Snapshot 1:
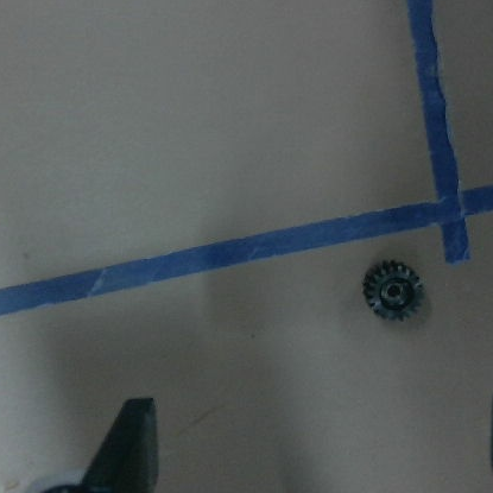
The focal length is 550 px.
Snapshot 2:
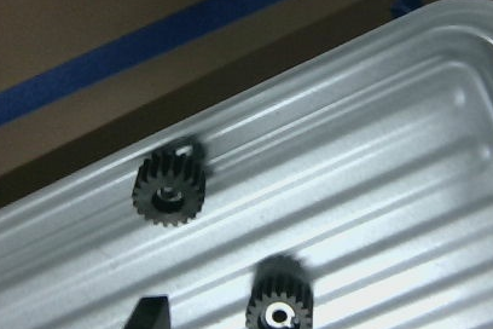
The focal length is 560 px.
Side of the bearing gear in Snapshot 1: right.
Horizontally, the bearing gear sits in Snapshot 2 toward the left.
